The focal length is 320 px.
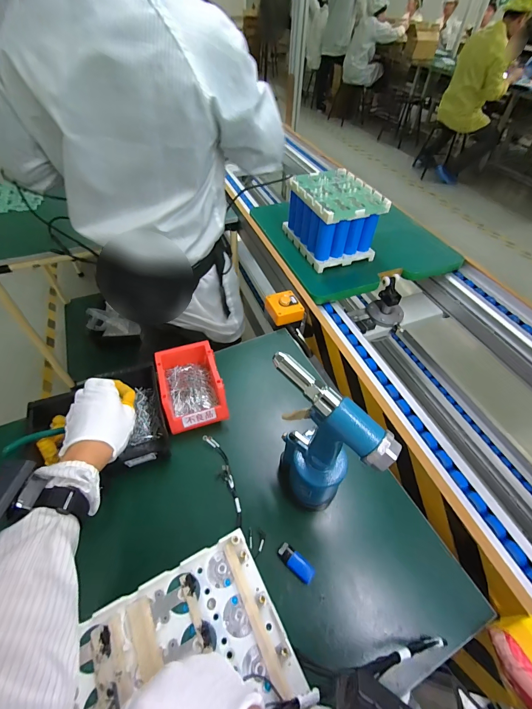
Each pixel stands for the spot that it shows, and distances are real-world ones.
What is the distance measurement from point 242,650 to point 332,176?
3.350ft

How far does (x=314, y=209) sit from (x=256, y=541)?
2.374 feet

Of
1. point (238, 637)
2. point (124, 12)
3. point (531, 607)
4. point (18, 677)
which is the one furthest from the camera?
point (124, 12)

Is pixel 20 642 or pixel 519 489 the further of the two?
pixel 519 489

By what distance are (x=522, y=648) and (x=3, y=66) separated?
1.118 metres

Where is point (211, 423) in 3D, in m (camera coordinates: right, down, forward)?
(-0.100, 0.126, 0.579)

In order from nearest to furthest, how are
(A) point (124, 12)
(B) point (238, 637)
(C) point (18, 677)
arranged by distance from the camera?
(C) point (18, 677) < (B) point (238, 637) < (A) point (124, 12)

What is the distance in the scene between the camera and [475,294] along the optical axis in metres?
0.932

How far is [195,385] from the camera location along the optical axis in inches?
24.06

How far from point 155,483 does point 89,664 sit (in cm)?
25.6

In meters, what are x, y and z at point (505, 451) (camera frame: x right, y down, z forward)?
(0.759, 0.309, 1.000)

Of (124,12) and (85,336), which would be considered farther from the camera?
(85,336)

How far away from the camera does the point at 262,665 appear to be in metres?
0.285

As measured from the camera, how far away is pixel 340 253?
34.77 inches

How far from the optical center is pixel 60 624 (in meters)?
0.259

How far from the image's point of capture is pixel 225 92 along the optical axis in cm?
52.3

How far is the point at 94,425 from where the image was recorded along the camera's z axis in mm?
405

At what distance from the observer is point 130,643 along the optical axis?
291 millimetres

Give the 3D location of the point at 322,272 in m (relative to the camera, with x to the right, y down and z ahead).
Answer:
(0.155, -0.227, 0.871)

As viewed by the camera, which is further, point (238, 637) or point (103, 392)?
point (103, 392)

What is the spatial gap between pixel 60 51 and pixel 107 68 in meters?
0.078

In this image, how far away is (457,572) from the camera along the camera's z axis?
18.13 inches

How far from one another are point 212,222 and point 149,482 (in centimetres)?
56.0
